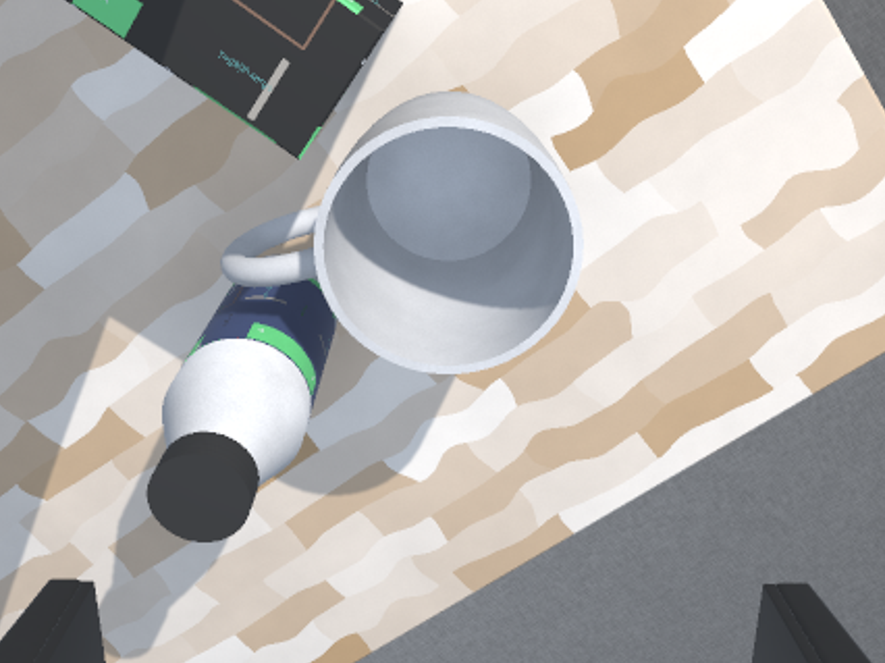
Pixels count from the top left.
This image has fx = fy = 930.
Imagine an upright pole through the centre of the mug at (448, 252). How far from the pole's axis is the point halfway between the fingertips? ~5 mm
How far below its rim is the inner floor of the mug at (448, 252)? ~90 mm
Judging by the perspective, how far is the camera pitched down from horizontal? ~67 deg
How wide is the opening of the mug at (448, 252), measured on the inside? ~79 mm
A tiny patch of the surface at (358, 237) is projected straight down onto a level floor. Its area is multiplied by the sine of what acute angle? ~5 deg
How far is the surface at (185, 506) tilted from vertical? ~90 deg
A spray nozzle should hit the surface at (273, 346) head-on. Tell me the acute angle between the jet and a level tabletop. ~0 deg
